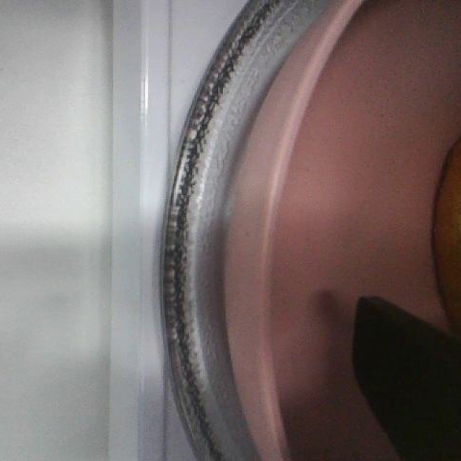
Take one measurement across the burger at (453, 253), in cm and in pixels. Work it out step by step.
True size: about 5.7 cm
Opposite edges: (453, 147), (453, 329)
Size in pixels = 329 - 147 = 182 px
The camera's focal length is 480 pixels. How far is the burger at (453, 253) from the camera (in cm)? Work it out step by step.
Depth = focal length * true size / size in pixels = 480 * 5.7 / 182 = 15.0 cm
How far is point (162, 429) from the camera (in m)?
0.136
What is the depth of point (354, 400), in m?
0.148
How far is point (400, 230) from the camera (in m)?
0.153
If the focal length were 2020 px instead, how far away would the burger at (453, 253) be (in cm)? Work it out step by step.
Depth = focal length * true size / size in pixels = 2020 * 5.7 / 182 = 63.3 cm
